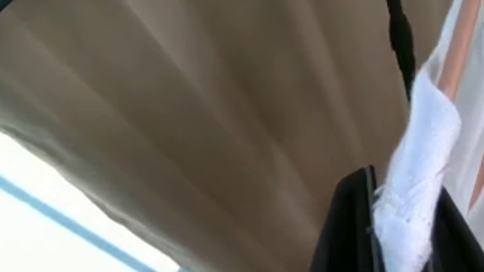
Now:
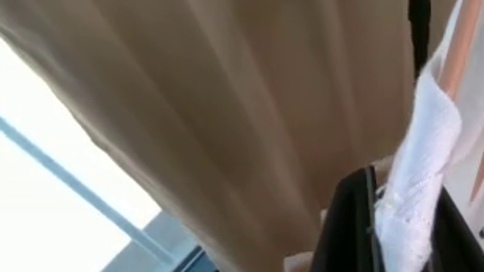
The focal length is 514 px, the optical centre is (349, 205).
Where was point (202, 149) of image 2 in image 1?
[213, 203]
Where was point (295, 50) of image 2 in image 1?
[290, 94]
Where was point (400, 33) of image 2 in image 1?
[390, 59]
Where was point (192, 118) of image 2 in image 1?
[199, 175]
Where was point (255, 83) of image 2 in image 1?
[255, 131]
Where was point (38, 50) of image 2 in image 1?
[43, 140]
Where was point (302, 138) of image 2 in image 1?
[309, 175]
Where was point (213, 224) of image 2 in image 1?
out of view
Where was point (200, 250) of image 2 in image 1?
out of view
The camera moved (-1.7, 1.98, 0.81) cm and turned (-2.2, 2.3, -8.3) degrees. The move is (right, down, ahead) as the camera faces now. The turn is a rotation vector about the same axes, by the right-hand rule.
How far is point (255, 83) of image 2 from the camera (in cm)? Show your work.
In image 1: (255, 131)
Lens distortion: small
Without the rotation = (255, 131) rotated by (2.2, -2.3, 8.3) degrees = (246, 96)
Parallax in y = 96 − 83 = 13 px
Pixels from centre = 96 − 205 = -109 px
Depth = (focal length × move down − pixels from centre × move ahead) / parallax = (514 × 1.98 − (-109) × 0.81) / 13 = (1017.72 − (-88.29)) / 13 = 1106.01 / 13 = 85.1 cm
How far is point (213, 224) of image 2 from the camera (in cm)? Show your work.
In image 1: out of view, so can't triangulate
Estimated depth ≈ 92.6 cm
